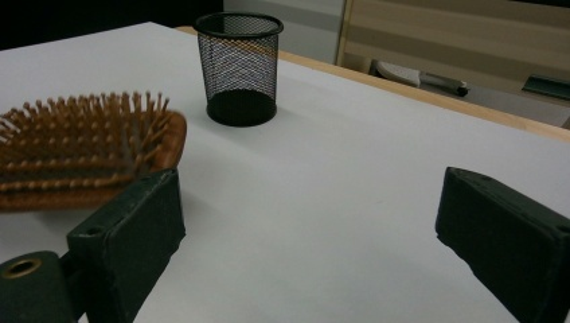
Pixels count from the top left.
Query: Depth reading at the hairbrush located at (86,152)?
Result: ~0.192 m
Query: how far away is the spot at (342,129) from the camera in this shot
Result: ~0.327 m
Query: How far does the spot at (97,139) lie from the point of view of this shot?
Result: ~0.194 m
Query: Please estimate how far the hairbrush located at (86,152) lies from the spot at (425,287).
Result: ~0.235 m
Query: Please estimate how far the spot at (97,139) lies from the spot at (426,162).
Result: ~0.281 m
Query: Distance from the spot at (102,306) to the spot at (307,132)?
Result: ~0.271 m
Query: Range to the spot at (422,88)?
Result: ~1.850 m
